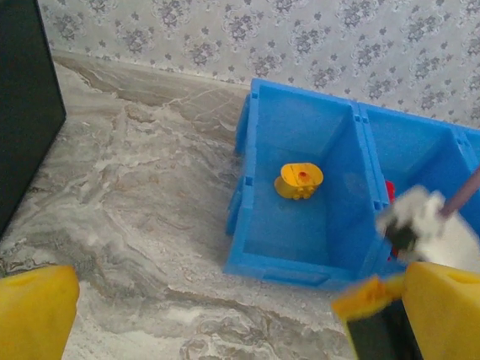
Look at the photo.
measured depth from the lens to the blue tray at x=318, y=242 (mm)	437
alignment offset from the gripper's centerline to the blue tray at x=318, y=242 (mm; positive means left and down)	[-108, 217]
